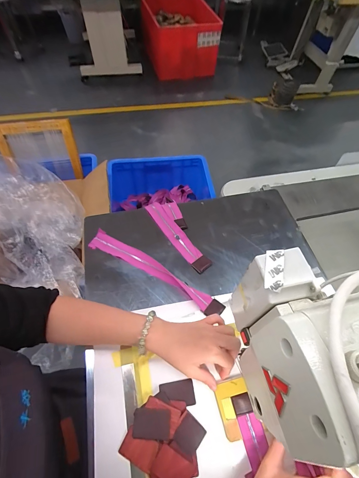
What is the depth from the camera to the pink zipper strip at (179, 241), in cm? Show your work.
Edges: (156, 202), (206, 269)
True span across the view ≈ 17.7 cm
Span in the image = √((206 − 156)² + (269 − 202)²) = 84 px
Focal length ≈ 250 px
Distance = focal length × true span / span in the image = 250 × 17.7 / 84 = 52.7 cm
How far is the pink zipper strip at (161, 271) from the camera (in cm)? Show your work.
Edges: (95, 236), (222, 312)
True span across the view ≈ 28.9 cm
Span in the image = √((222 − 95)² + (312 − 236)²) = 148 px
Distance = focal length × true span / span in the image = 250 × 28.9 / 148 = 48.8 cm
